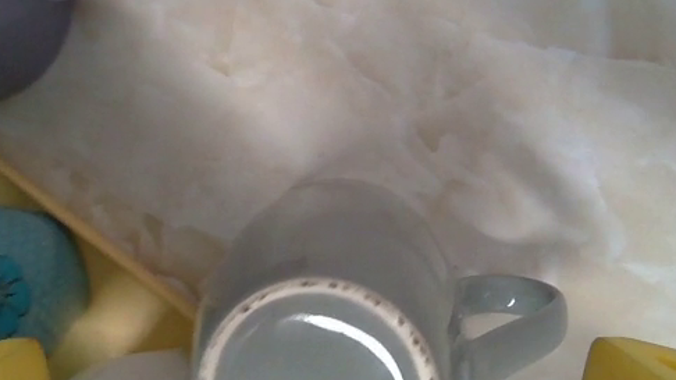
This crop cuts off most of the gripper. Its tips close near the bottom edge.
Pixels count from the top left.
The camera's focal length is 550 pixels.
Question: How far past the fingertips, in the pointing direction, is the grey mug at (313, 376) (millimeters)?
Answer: 15 mm

